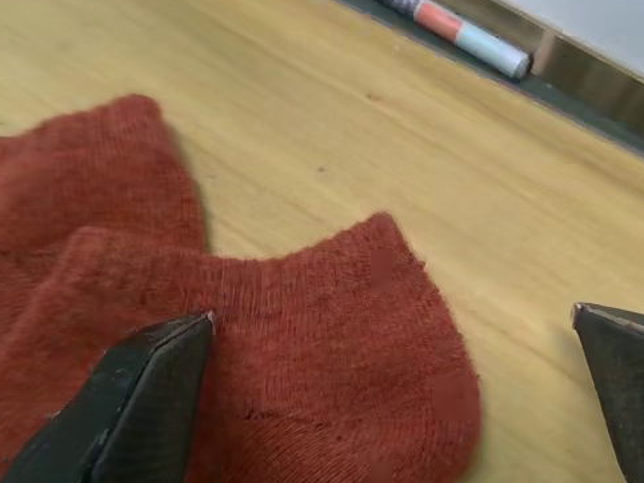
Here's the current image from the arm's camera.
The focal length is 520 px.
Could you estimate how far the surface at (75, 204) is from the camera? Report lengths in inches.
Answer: 4.8 inches.
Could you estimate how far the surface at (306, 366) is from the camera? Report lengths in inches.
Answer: 4.0 inches.
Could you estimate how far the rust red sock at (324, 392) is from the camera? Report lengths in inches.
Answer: 3.9 inches.
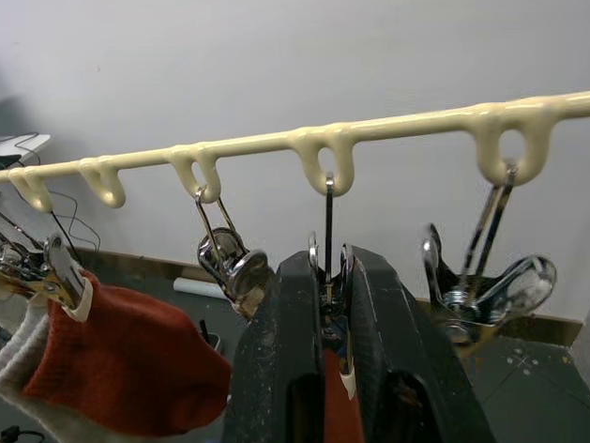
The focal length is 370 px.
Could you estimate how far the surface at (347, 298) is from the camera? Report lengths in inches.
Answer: 3.6 inches.
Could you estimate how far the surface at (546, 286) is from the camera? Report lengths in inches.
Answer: 4.2 inches.
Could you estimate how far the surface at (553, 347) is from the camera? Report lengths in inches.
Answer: 35.6 inches.
